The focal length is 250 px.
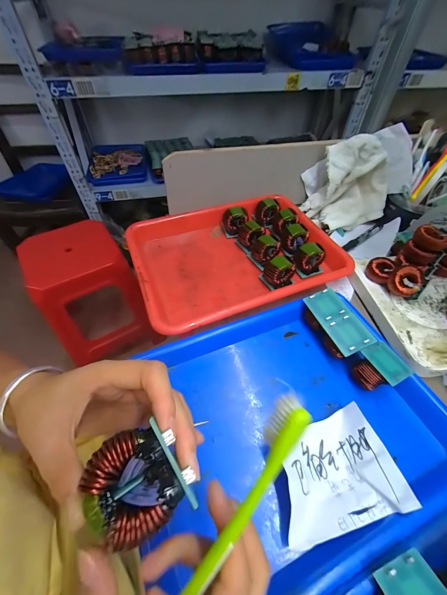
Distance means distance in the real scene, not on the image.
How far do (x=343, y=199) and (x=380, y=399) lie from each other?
0.392m

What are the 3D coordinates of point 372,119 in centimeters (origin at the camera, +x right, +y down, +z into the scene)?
(26.7, -32.1, 44.6)

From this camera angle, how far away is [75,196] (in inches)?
44.48

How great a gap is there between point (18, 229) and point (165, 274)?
3.755ft

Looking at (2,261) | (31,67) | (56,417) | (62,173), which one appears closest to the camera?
(56,417)

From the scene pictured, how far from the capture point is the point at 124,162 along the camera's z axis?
3.928 feet

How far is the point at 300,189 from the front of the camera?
54.3 centimetres

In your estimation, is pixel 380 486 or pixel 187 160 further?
pixel 187 160

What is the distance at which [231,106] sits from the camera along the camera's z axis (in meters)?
1.030

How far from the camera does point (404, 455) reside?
27.0cm

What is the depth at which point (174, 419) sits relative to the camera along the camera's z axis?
0.447 ft

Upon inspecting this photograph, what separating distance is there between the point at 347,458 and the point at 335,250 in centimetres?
31.8

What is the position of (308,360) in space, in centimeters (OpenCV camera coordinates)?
(11.5, 8.5, 33.6)

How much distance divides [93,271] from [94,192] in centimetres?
50.8

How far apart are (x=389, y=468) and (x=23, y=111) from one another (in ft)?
5.800

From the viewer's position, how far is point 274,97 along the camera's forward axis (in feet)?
3.433

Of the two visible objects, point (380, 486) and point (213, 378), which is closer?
point (380, 486)

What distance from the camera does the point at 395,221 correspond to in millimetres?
515

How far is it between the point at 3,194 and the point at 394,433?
61.64 inches

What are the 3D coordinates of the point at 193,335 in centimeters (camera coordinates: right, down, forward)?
(-3.9, 5.0, 32.7)

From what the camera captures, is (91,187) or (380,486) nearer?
(380,486)

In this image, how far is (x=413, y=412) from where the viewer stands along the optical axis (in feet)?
0.947

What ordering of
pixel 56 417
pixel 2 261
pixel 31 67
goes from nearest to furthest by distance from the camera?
pixel 56 417
pixel 31 67
pixel 2 261
